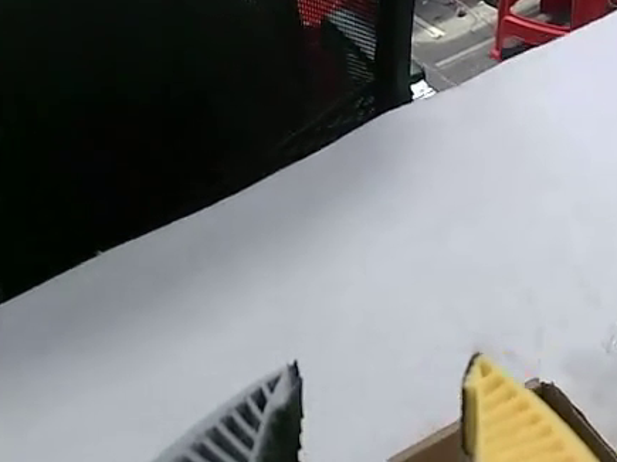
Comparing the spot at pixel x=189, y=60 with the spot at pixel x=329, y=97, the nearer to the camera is the spot at pixel x=189, y=60.
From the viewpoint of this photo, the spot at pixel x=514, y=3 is 1.786 metres away.
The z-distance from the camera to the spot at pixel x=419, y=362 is 0.331 metres.
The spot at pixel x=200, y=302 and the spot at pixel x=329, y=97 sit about 0.263 metres from each other.
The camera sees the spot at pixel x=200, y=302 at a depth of 0.391 metres.
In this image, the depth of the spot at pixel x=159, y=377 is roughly 0.356 metres.
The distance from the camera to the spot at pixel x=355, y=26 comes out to 0.541 metres.
